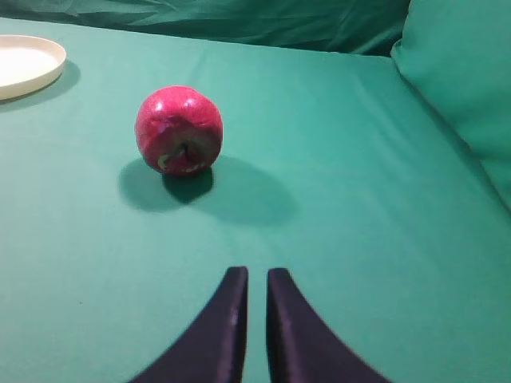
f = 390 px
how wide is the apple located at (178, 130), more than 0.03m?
Yes
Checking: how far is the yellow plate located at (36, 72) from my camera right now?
Around 51.4cm
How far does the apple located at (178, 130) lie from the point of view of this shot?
Around 32.5cm
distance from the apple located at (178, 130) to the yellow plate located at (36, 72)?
Around 30.7cm
